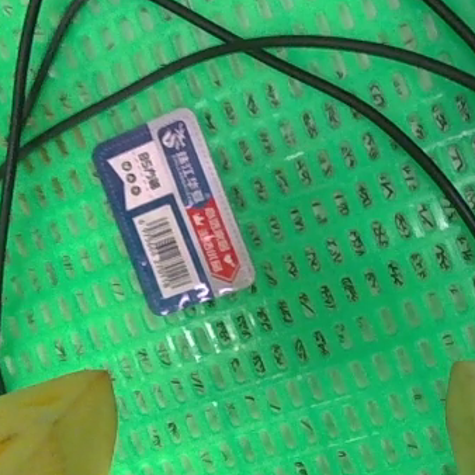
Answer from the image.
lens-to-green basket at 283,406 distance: 16.0 centimeters
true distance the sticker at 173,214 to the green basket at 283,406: 6.5 centimeters
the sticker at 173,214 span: 5.4 centimeters
